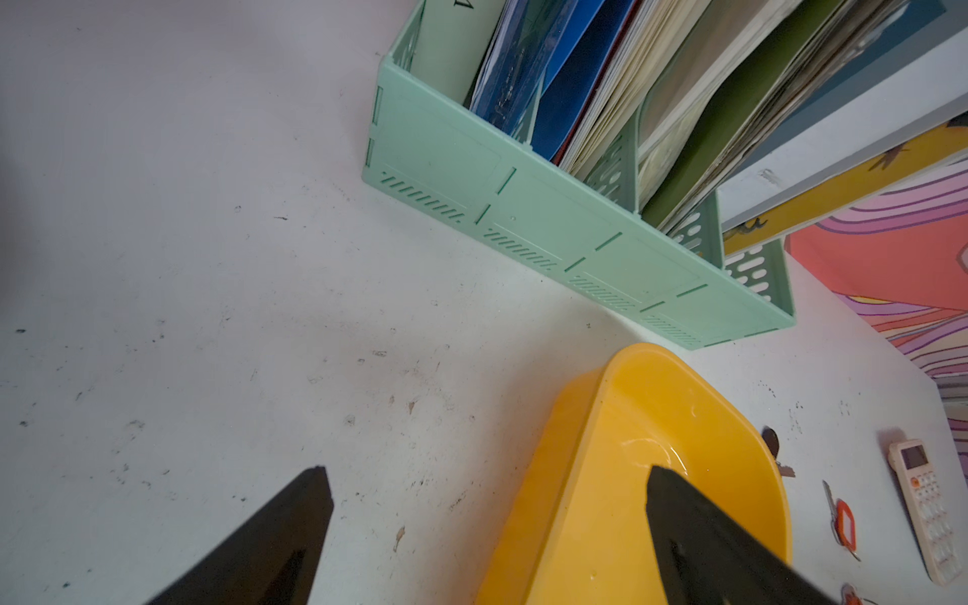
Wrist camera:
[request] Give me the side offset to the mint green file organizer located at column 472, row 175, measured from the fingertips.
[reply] About 0.8 centimeters left, I think.
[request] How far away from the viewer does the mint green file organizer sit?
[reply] Depth: 20.7 centimeters.
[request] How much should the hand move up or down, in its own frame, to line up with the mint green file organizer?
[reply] Should be 5.7 centimeters up.
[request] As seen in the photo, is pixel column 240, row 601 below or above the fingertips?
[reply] Pixel column 240, row 601 appears below the fingertips in the photo.
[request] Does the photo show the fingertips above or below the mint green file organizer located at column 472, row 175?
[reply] In the photo, the fingertips are below the mint green file organizer located at column 472, row 175.
